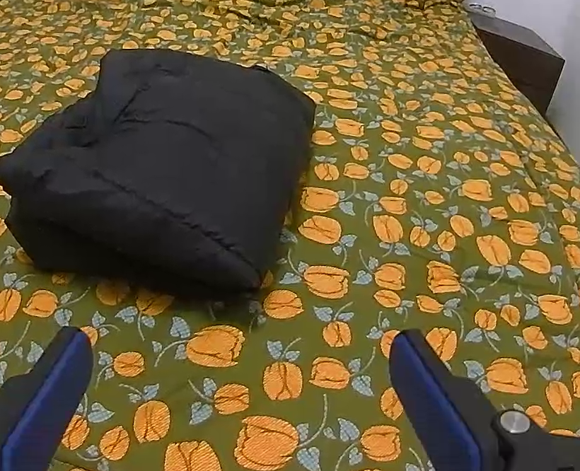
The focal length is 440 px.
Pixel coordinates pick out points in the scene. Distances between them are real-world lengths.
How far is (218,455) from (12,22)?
1.232 meters

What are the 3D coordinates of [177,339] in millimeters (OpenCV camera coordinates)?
(-100, 95, 379)

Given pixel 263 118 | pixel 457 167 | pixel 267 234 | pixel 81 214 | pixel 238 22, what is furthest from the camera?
pixel 238 22

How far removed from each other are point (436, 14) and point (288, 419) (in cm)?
141.8

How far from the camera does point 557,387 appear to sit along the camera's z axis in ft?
1.214

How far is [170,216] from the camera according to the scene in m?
0.344

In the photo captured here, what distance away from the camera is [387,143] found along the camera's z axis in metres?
0.648

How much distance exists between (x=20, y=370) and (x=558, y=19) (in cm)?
228.4

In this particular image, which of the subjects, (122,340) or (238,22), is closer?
(122,340)

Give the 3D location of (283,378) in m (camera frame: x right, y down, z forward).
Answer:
(-0.004, 0.126, 0.367)

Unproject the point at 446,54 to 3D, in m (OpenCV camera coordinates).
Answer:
(0.432, -0.473, 1.038)

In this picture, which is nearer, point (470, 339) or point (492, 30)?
point (470, 339)

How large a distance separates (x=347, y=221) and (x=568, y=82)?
1951mm

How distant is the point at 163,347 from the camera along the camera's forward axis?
14.54 inches

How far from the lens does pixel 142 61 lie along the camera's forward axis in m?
0.456

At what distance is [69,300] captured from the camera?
0.388 metres

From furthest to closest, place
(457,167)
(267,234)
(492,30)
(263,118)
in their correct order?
(492,30) > (457,167) > (263,118) > (267,234)

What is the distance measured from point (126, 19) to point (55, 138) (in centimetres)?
75.0

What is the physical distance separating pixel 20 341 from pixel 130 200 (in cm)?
17.9

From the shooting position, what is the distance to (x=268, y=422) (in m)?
0.335

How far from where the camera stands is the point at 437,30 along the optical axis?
3.931 feet

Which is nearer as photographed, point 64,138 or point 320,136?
point 64,138

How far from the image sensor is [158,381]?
348mm
